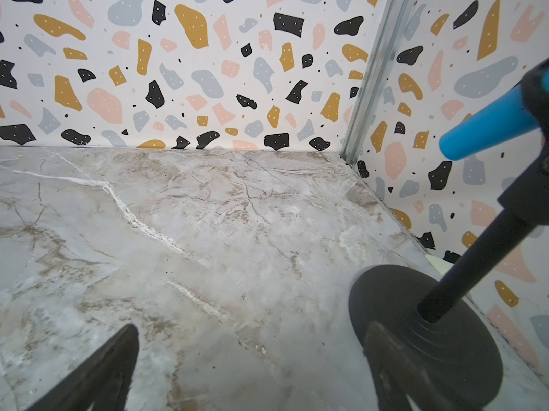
In the direction the gripper is pointing, how far off is the black round stand at pixel (453, 344)?
roughly 2.2in
how far sideways is the black round stand at pixel (453, 344) from the tool tip
right by 6.2in
